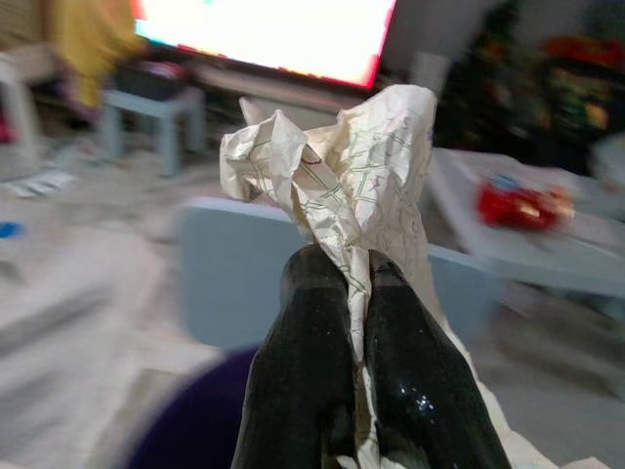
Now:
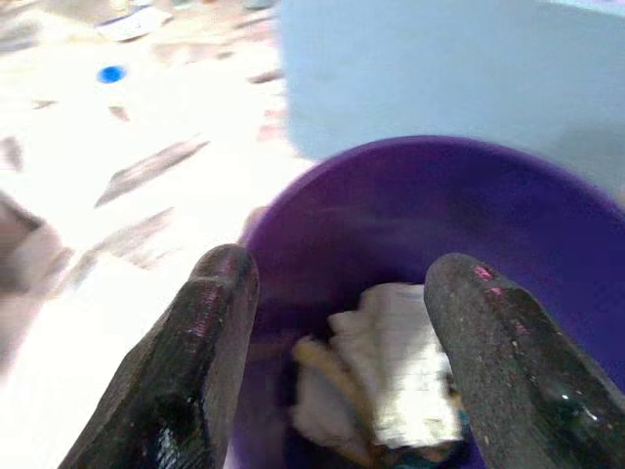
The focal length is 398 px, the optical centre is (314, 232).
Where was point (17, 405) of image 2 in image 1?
out of view
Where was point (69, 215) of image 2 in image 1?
out of view
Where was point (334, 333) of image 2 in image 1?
out of view
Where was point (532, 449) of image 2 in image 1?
on the gripper
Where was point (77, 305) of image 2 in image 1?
out of view
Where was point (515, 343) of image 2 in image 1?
on the gripper
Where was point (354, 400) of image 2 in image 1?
out of view
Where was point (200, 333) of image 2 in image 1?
on the gripper
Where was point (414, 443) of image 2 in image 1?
out of view
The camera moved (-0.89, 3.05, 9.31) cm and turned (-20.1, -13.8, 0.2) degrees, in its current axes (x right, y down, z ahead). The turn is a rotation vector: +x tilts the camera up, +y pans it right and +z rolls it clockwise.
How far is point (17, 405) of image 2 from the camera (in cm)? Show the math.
Match in image 1: out of view, so can't triangulate
Depth by eye ~ 73.9 cm
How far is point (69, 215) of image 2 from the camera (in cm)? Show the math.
Match in image 1: out of view, so can't triangulate
Depth by eye ~ 94.4 cm
